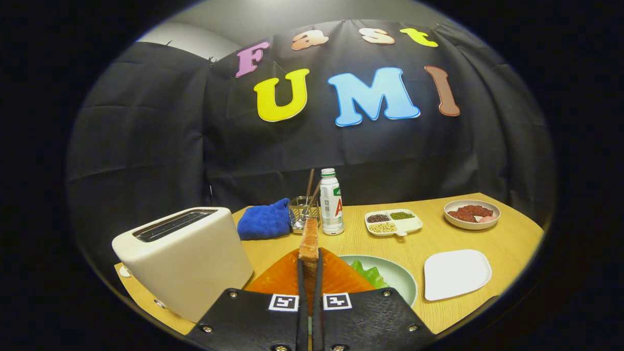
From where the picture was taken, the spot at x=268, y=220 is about 471mm away.
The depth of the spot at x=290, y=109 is 721mm.
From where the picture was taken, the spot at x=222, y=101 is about 845mm away.
